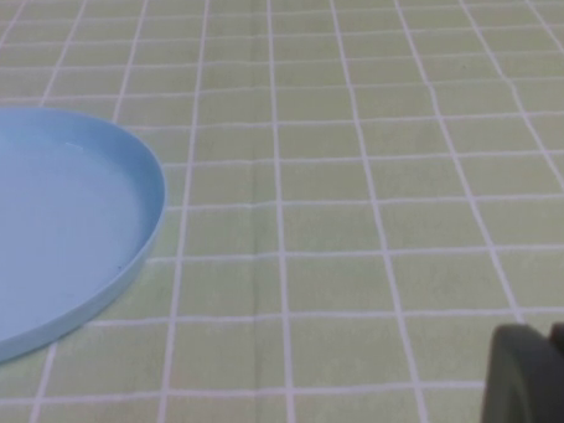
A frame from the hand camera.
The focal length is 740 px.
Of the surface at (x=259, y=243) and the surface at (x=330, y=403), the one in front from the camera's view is the surface at (x=330, y=403).
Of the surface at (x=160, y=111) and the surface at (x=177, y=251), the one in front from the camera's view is the surface at (x=177, y=251).
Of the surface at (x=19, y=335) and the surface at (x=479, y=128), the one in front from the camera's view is the surface at (x=19, y=335).
